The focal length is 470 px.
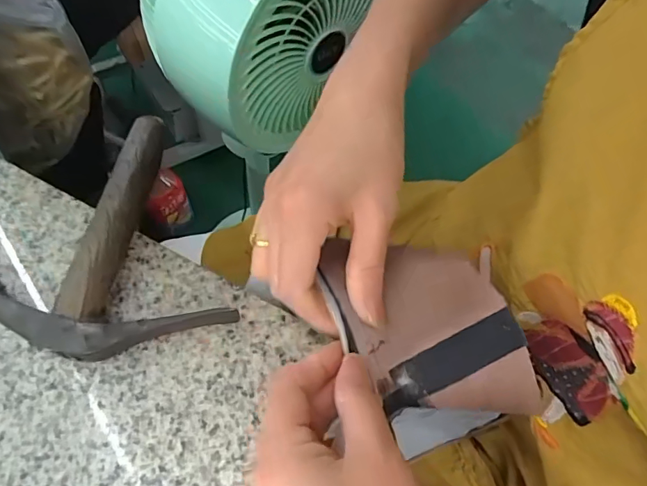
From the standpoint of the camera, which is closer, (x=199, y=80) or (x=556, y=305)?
(x=556, y=305)

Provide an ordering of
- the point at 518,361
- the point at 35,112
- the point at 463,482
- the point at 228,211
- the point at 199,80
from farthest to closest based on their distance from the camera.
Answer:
the point at 228,211
the point at 35,112
the point at 199,80
the point at 463,482
the point at 518,361

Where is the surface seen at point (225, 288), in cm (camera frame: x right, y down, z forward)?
(-5.7, 2.7, 27.3)

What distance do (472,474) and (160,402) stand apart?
9.29 inches

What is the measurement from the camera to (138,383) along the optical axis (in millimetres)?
244

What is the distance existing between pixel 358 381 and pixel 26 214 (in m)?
0.23

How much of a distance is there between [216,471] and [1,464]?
101mm

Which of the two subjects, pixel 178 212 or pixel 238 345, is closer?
pixel 238 345

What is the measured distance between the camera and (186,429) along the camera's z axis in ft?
0.77

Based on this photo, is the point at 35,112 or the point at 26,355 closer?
the point at 26,355

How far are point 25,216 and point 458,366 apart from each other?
0.26m

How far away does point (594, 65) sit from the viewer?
198mm

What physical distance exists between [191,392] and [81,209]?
0.445 feet

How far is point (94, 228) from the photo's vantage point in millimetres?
252

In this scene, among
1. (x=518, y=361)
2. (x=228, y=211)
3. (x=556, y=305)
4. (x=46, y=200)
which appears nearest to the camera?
(x=518, y=361)

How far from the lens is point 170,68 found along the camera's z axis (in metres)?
0.44

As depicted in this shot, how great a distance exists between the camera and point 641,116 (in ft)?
0.56

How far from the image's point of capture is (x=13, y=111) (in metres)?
0.62

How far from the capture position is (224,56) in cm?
43.4

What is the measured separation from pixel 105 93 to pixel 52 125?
2.496 ft

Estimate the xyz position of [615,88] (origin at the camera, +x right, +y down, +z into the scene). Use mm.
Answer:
(115, -61, 184)

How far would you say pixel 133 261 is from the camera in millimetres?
277

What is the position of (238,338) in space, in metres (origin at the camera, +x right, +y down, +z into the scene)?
(-0.047, 0.053, 0.260)
